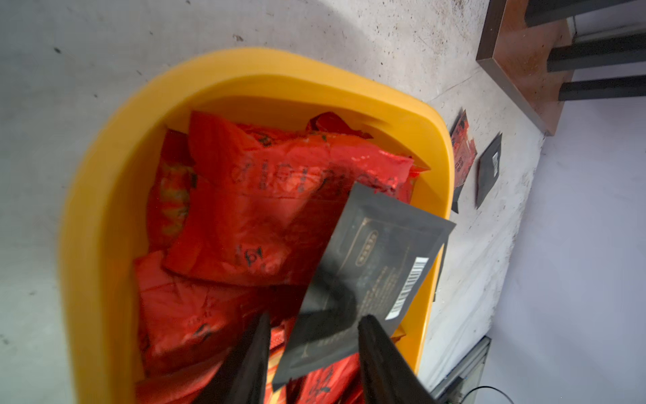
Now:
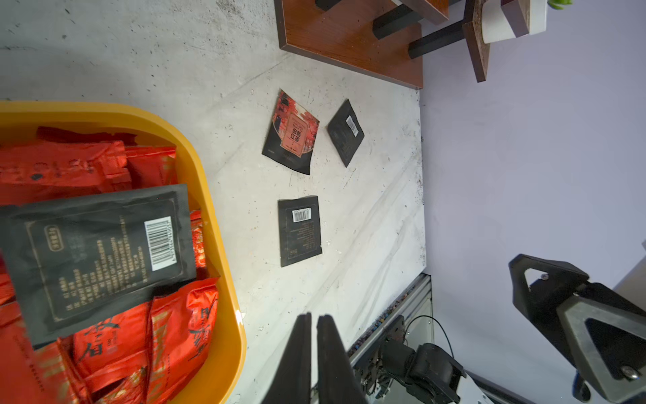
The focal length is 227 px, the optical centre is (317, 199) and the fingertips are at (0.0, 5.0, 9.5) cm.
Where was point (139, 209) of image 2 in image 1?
[421, 240]
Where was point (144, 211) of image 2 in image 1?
[423, 244]
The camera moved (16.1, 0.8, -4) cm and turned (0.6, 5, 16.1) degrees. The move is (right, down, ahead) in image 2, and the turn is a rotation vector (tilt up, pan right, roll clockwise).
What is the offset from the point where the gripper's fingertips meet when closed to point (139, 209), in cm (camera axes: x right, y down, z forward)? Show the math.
Match in image 1: (421, 240)
Lens distortion: small
With the camera's turn undone = (421, 240) rotated by (-0.6, -5, -16.1) degrees = (405, 214)
Shift in x = 405 - 139 = 266 px
Pixels from centre = 405 - 317 = 88 px
Depth = (focal length * move right - pixels from centre * move ahead) / shift = (227 * 16.1 - 88 * (-4)) / 266 = (3654.7 - (-352)) / 266 = 4006.7 / 266 = 15.1 cm
Right of the camera = (x - centre x) * depth / focal length = (139 - 317) * 15.1 / 227 = -11.8 cm
Down from the camera = (y - centre y) * depth / focal length = (209 - 199) * 15.1 / 227 = 0.7 cm
Offset = (right, down, depth) - fingertips = (-11.8, 0.7, 15.1) - (0.0, 5.0, 9.5) = (-11.8, -4.3, 5.6) cm
Between the fingers? no
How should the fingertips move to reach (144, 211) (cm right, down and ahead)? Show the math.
Match in image 1: (423, 244)
Lens distortion: small
With the camera's turn undone = (423, 244) rotated by (-0.6, -5, -16.1) degrees = (408, 217)
Shift in x = 408 - 144 = 264 px
Pixels from centre = 408 - 317 = 91 px
Depth = (focal length * move right - pixels from centre * move ahead) / shift = (227 * 16.1 - 91 * (-4)) / 264 = (3654.7 - (-364)) / 264 = 4018.7 / 264 = 15.2 cm
Right of the camera = (x - centre x) * depth / focal length = (144 - 317) * 15.2 / 227 = -11.6 cm
Down from the camera = (y - centre y) * depth / focal length = (211 - 199) * 15.2 / 227 = 0.8 cm
Offset = (right, down, depth) - fingertips = (-11.6, 0.8, 15.2) - (0.0, 5.0, 9.5) = (-11.6, -4.2, 5.7) cm
Between the fingers? no
